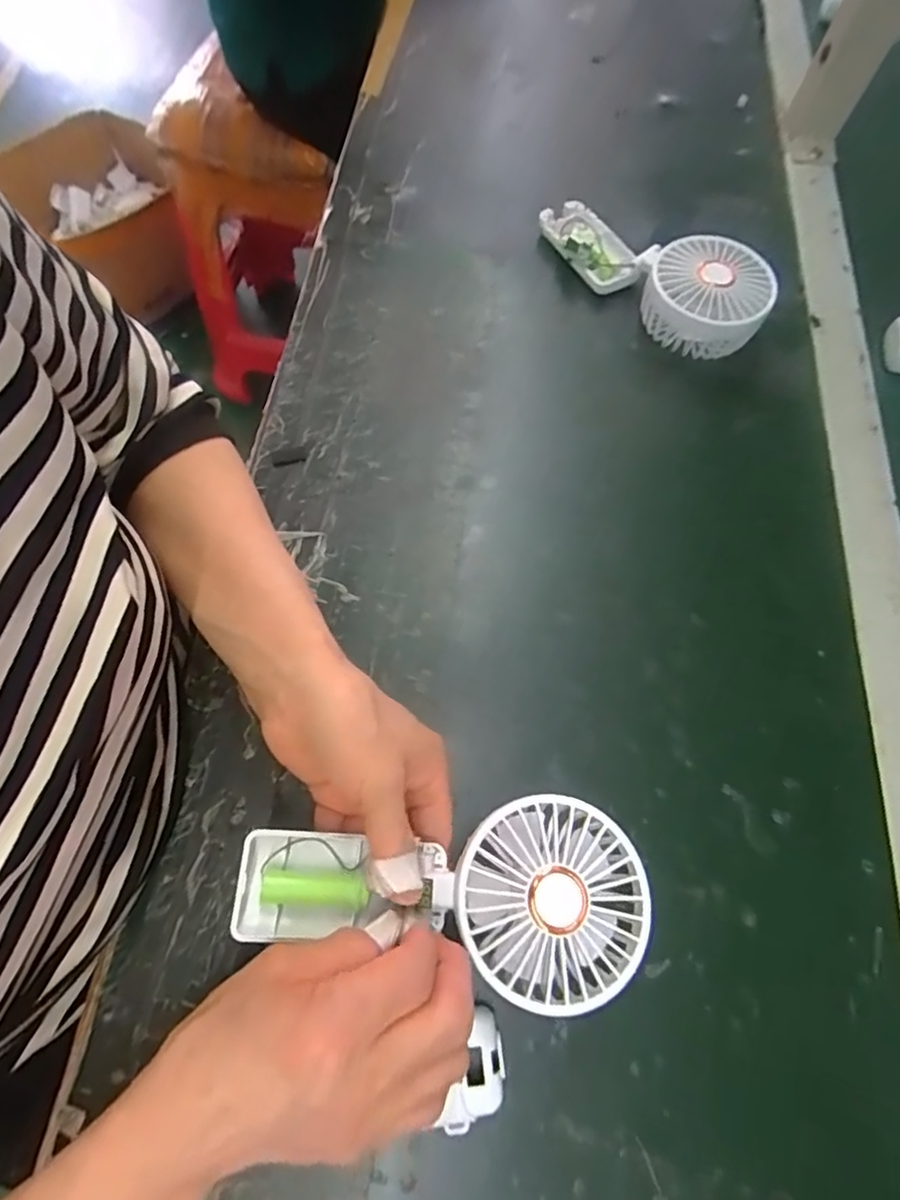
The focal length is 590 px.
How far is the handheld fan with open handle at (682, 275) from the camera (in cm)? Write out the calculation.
Endpoints: (542, 235), (778, 291)
Real size ≈ 18.2 cm
Apparent size = sqrt((778 - 542)^2 + (291 - 235)^2) = 243 px
Depth = focal length * real size / apparent size = 590 * 18.2 / 243 = 44.2 cm
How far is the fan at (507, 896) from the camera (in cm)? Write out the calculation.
Endpoints: (245, 836), (649, 934)
Real size ≈ 18.6 cm
Apparent size = sqrt((649 - 245)^2 + (934 - 836)^2) = 416 px
Depth = focal length * real size / apparent size = 590 * 18.6 / 416 = 26.4 cm
